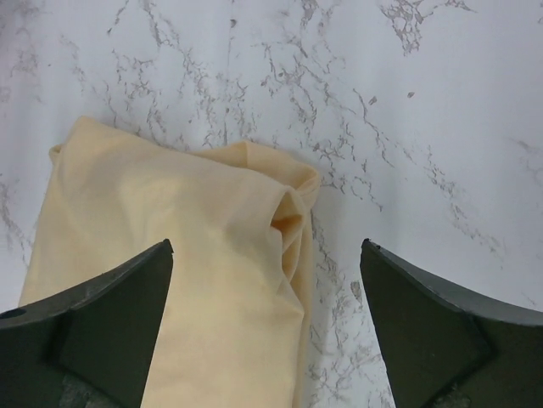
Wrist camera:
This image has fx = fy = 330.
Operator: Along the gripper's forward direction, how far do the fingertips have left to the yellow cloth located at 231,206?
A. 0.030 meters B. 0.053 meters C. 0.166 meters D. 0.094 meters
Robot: B
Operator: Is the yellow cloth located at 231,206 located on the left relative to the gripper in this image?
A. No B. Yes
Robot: B
